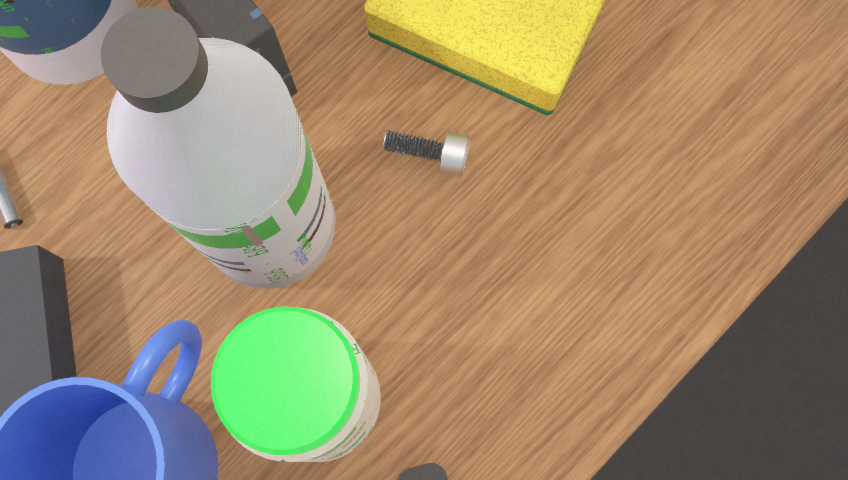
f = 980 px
Could you estimate how far the bolt at (428, 149) is from the camera? Answer in inches. Digits only.
Answer: 19.9
Could you estimate how far the jar at (295, 386) is from the camera? Answer in inches. Digits only.
Answer: 14.8
Could you estimate how far pixel (232, 371) is from the camera? Answer in inches. Digits only.
Answer: 14.9
Could you estimate how far the mug at (109, 427) is from the camera? Answer in inches. Digits only.
Answer: 19.2
Could you estimate how far the bottle at (215, 148) is from the camera? Answer in inches. Digits only.
Answer: 13.2
Could you estimate how far pixel (329, 383) is from the camera? Answer in inches. Digits only.
Answer: 14.8
